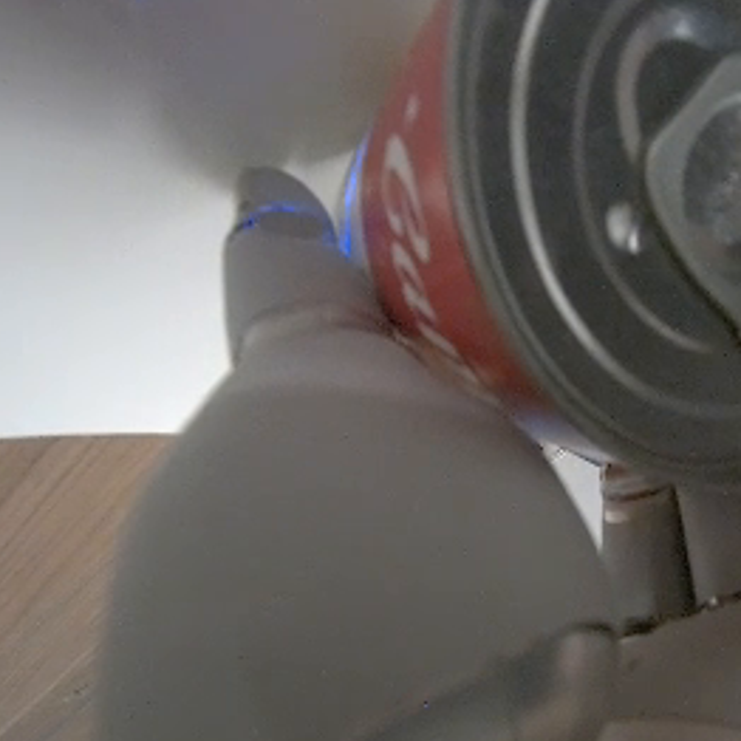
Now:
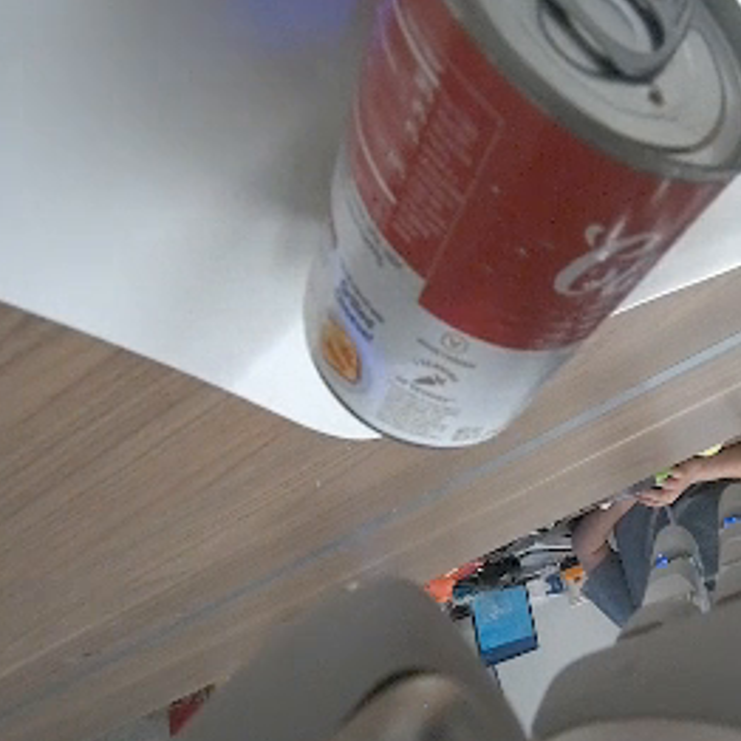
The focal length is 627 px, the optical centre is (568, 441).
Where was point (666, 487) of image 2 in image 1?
hidden
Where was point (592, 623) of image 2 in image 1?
[577, 471]
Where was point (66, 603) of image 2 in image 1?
[26, 667]
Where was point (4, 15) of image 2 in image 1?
out of view
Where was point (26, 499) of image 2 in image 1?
out of view
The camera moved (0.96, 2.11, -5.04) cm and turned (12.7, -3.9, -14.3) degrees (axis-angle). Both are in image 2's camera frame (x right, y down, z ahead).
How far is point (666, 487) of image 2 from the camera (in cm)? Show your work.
In image 1: hidden, so can't triangulate
Depth by eye ~ 132.7 cm
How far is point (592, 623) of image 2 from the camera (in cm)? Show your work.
In image 1: (577, 471)
Lens distortion: small, but non-square pixels can throw off triangulation
Depth by eye ~ 254.9 cm
